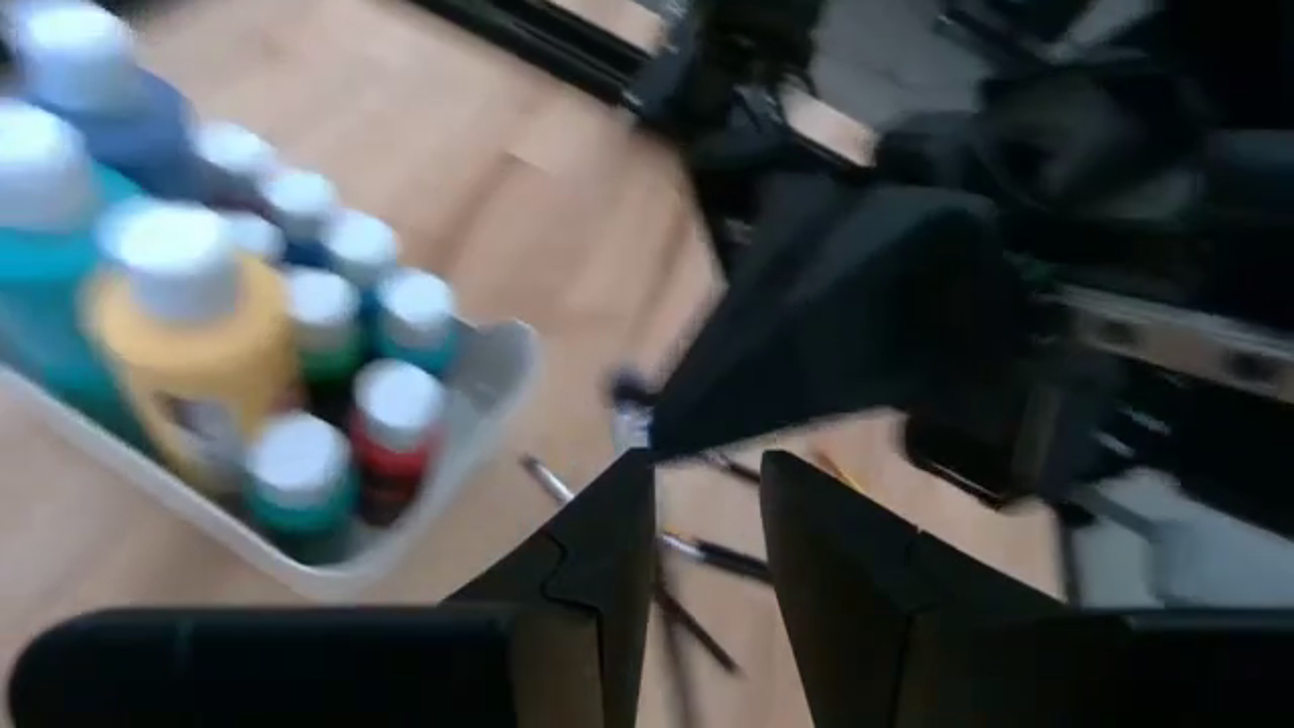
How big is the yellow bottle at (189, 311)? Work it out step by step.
Real span ≈ 7.8 cm
Endpoints: (134, 214), (258, 434)
Span in pixels = sqrt((258 - 134)^2 + (434 - 214)^2) = 253 px
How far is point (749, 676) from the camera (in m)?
0.332
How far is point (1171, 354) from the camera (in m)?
0.117
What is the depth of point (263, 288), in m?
0.200
